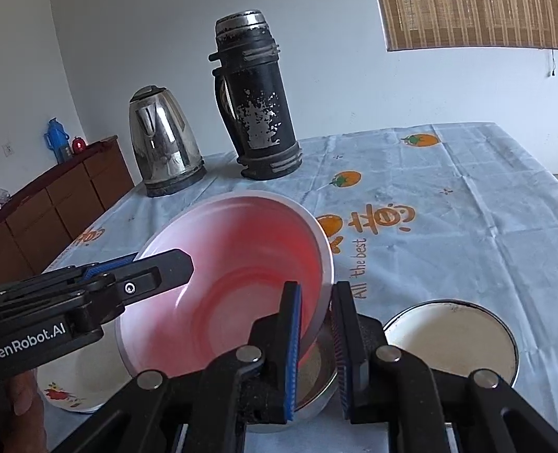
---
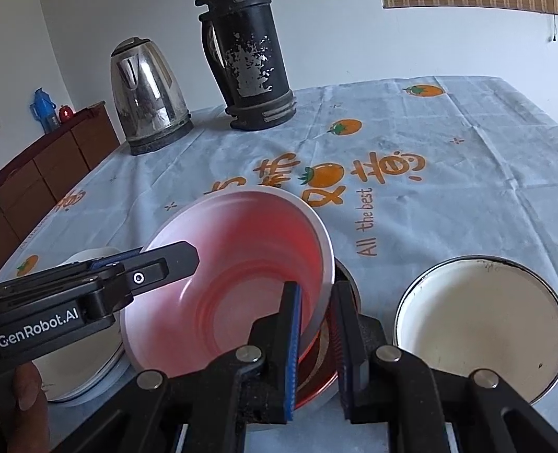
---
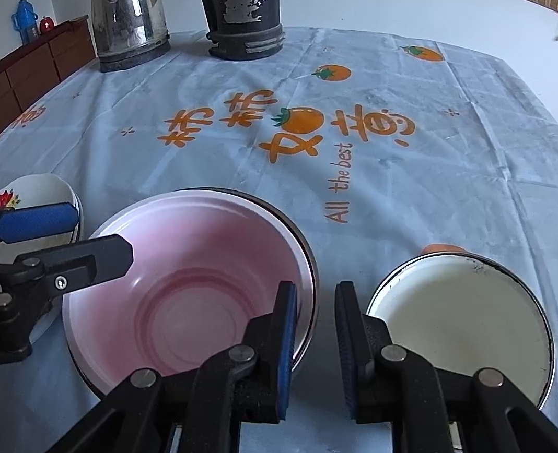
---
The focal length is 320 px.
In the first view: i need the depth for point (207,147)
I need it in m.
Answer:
~2.17 m.
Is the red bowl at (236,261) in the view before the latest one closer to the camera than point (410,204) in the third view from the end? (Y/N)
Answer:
Y.
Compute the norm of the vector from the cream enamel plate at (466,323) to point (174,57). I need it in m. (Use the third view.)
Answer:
~0.60 m.
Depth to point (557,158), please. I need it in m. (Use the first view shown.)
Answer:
~1.42 m.
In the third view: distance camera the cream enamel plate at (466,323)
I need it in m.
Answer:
~0.16 m.
